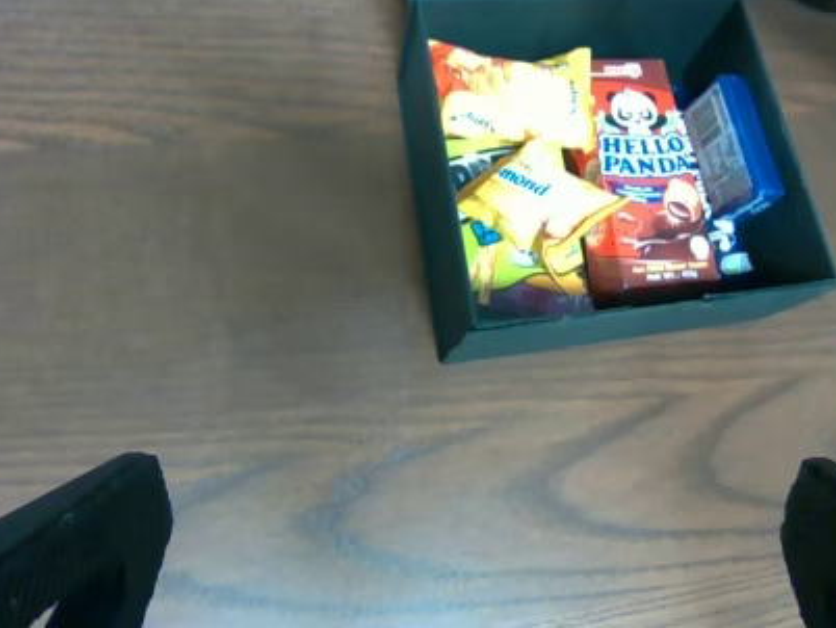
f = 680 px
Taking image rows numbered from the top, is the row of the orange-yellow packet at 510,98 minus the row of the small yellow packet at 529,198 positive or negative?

Negative

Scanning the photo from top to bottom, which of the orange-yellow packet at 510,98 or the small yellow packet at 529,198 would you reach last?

The small yellow packet

